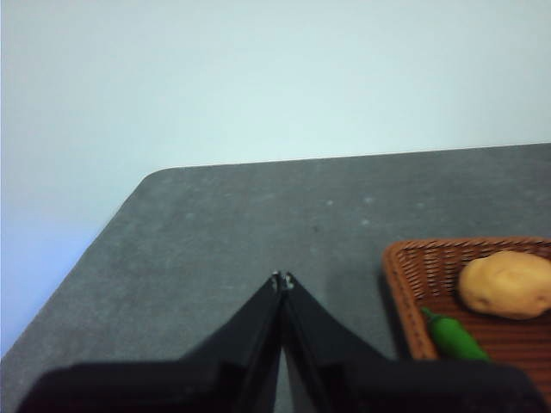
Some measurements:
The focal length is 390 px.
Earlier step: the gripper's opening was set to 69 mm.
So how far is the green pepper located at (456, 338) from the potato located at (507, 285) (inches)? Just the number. 3.0
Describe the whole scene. A brown woven basket sits on the right side of a dark grey surface, with a yellowish potato-like item and a green pepper inside it. The rest of the surface is mostly bare, with a pale plain background behind it. Dark gripper fingers show at the bottom of the view.
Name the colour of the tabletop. Dark grey.
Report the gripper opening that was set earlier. 69 mm.
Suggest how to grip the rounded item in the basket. Open wide, then close gently around its sides.
